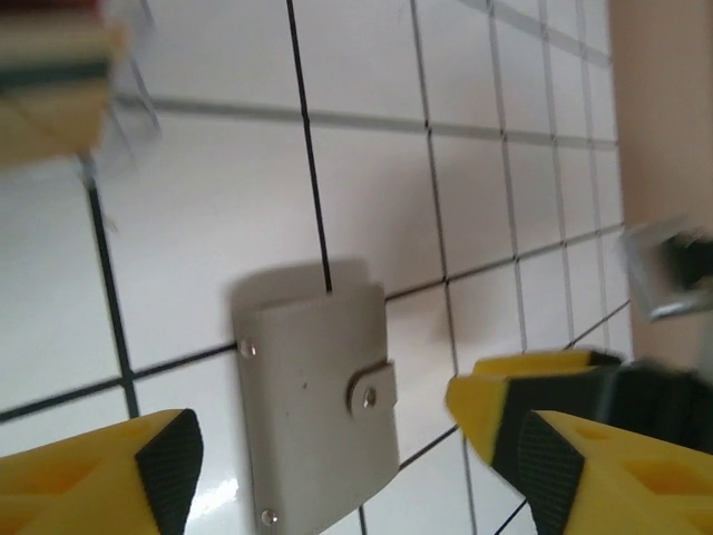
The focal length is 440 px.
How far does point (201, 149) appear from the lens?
179mm

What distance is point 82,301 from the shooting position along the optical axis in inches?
5.89

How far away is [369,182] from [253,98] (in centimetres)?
7.8

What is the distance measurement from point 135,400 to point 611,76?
61.9 cm

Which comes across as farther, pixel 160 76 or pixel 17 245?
pixel 160 76

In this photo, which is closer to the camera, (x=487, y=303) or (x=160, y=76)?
(x=160, y=76)

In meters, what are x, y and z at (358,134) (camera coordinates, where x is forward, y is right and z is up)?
(0.240, 0.002, 0.074)

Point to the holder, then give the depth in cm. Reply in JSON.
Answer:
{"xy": [318, 407], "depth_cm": 19.5}

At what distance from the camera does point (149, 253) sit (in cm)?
16.5

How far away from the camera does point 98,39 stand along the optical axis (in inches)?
4.26

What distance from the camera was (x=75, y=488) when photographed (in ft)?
0.201

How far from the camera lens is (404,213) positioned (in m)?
0.266

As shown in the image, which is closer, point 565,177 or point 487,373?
point 487,373

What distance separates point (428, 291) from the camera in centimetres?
28.0

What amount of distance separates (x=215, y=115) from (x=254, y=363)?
10.5cm

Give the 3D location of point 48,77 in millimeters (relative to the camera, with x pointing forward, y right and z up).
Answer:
(110, -77, 49)

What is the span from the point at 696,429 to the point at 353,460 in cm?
13.7

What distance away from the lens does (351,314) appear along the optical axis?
0.686 feet
